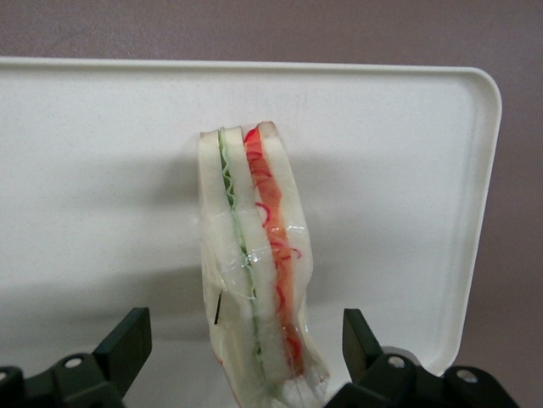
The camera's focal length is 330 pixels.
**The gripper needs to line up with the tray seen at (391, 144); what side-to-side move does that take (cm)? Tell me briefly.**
For the tray: 9.7 centimetres right.

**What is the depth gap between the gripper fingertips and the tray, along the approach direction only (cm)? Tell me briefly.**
About 8.5 centimetres, forward only.

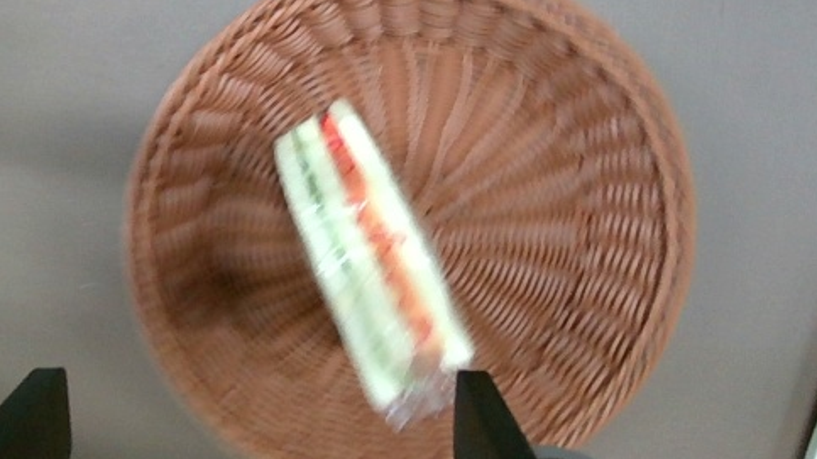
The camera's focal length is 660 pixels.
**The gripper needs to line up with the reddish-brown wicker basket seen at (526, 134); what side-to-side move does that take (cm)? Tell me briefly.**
For the reddish-brown wicker basket: 13.3 centimetres right.

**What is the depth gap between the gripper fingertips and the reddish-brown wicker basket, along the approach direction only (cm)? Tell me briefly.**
About 21.5 centimetres, forward only.

